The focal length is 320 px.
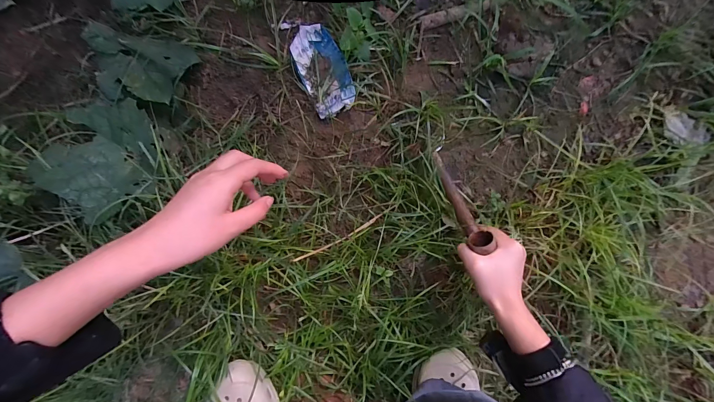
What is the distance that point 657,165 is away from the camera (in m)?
0.520

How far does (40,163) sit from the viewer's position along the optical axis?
1.416ft

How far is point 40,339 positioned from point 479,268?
0.385m

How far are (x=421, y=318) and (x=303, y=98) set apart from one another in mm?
411

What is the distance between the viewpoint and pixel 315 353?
0.497 meters

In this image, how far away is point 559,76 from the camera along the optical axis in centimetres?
54.2

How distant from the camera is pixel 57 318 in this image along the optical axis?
20.2cm

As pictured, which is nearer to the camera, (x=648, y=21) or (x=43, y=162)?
(x=43, y=162)

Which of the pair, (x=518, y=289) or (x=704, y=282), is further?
(x=704, y=282)

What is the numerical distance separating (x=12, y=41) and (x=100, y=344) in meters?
0.715

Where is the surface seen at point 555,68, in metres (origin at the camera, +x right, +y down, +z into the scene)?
(0.338, -0.225, 0.543)

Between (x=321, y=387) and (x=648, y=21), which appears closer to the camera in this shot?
(x=321, y=387)

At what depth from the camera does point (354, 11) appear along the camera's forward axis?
51.2 cm

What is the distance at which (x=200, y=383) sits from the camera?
1.364ft

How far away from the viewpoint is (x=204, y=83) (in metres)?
0.573

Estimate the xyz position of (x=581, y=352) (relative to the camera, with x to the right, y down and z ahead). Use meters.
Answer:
(0.353, 0.238, 0.501)

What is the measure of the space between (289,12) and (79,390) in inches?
26.34

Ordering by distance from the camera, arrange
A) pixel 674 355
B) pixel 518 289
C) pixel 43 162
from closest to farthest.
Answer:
pixel 518 289 → pixel 43 162 → pixel 674 355

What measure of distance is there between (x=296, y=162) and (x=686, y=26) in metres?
0.693

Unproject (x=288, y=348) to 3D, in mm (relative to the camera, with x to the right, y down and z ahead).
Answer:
(-104, 224, 483)

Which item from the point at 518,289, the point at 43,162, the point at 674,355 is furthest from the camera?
the point at 674,355

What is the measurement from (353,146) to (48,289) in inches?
16.18

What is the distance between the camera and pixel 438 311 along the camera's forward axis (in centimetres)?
49.2
